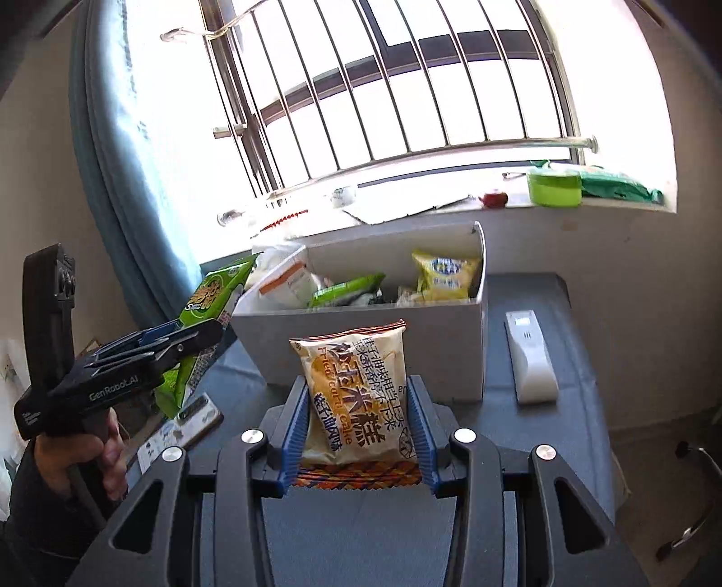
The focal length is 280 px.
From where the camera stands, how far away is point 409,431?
4.05 inches

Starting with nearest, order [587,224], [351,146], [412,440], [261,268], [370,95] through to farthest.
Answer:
[412,440] → [587,224] → [261,268] → [370,95] → [351,146]

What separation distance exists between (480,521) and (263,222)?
107.7 cm

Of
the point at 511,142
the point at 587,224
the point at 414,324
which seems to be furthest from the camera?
the point at 511,142

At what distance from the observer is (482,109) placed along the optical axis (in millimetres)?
598

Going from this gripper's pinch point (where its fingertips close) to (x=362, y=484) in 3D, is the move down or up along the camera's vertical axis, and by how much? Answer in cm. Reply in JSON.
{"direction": "down", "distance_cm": 3.2}

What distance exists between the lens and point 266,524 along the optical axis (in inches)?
7.63

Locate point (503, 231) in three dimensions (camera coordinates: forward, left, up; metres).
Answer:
(0.404, -0.246, 0.135)

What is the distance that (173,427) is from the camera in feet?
1.046

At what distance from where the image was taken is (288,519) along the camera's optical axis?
0.646 ft

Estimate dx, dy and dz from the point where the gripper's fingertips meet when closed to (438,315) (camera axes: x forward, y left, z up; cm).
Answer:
(8.2, -6.3, 3.4)

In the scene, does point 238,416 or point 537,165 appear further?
point 537,165

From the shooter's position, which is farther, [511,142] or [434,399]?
[511,142]

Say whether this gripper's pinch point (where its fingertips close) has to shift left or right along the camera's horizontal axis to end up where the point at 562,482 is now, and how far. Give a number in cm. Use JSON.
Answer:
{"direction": "right", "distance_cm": 5.4}

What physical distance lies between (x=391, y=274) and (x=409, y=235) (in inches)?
2.74

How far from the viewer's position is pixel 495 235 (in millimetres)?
413

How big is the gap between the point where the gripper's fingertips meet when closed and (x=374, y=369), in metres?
0.024

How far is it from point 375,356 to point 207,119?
111.6 cm

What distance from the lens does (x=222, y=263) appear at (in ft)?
2.266

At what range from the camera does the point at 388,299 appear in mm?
447

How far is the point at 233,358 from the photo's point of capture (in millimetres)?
453

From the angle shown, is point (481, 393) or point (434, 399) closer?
point (481, 393)

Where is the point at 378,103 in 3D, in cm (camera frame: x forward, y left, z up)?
(70.9, -7.2, 67.4)

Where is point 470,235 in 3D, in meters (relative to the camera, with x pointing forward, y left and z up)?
(0.350, -0.158, 0.106)

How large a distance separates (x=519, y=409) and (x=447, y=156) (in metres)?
0.792

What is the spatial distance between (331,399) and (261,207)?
3.780ft

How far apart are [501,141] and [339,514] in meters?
0.918
